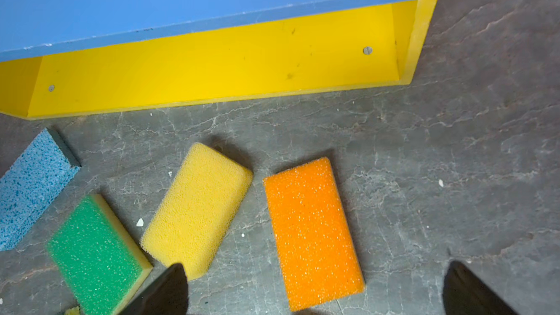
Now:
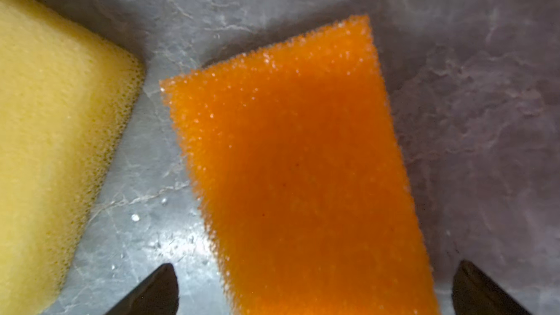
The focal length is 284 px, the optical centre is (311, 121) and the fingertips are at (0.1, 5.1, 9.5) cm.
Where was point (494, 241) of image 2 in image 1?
[387, 246]
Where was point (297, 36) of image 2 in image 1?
[305, 163]
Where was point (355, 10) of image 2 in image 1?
[326, 154]
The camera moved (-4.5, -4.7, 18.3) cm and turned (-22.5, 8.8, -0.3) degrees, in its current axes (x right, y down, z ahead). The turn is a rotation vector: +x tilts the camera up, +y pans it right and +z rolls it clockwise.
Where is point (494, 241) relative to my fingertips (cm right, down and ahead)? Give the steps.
In image 1: (387, 246)
Lens distortion: small
With the camera's turn undone = (387, 246) rotated by (22.5, -8.8, 0.3) degrees = (337, 126)
Shift in x = 337 - 494 = -157 px
Pixels from centre = 337 - 311 = 26 px
Depth = (focal length * move right - pixels from centre * move ahead) / shift = (284 * (-4.5) - 26 * 18.3) / (-157) = (-1278 - 475.8) / (-157) = -1753.8 / (-157) = 11.2 cm
Right of the camera ≈ 7.2 cm
Down from the camera ≈ 4.4 cm
Offset = (right, down, depth) - fingertips = (7.2, 4.4, 11.2) - (0.1, 5.1, 9.5) = (7.1, -0.7, 1.7) cm
Would the fingertips close on that exact spot? no
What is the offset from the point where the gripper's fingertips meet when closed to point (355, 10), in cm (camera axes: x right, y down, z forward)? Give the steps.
In image 1: (326, 154)
Lens distortion: small
With the camera's turn undone = (326, 154) rotated by (22.5, -8.8, 0.3) degrees = (282, 40)
Shift in x = 282 - 355 = -73 px
Pixels from centre = 282 - 311 = -29 px
Depth = (focal length * move right - pixels from centre * move ahead) / shift = (284 * (-4.5) - (-29) * 18.3) / (-73) = (-1278 - (-530.7)) / (-73) = -747.3 / (-73) = 10.2 cm
Right of the camera ≈ 1.6 cm
Down from the camera ≈ -3.8 cm
Offset = (right, down, depth) - fingertips = (1.6, -3.8, 10.2) - (0.1, 5.1, 9.5) = (1.5, -8.9, 0.7) cm
Would the fingertips close on that exact spot? no
